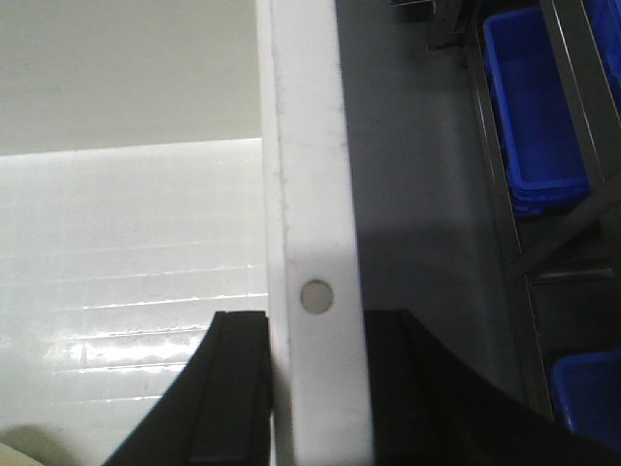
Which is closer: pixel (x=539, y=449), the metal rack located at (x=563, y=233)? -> pixel (x=539, y=449)
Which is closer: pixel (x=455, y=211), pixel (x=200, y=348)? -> pixel (x=200, y=348)
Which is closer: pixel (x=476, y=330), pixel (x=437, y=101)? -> pixel (x=476, y=330)
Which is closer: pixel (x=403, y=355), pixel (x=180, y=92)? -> pixel (x=403, y=355)
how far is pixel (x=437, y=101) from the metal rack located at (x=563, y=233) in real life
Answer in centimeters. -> 63.5
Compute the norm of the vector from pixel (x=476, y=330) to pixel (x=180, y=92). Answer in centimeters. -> 97.1
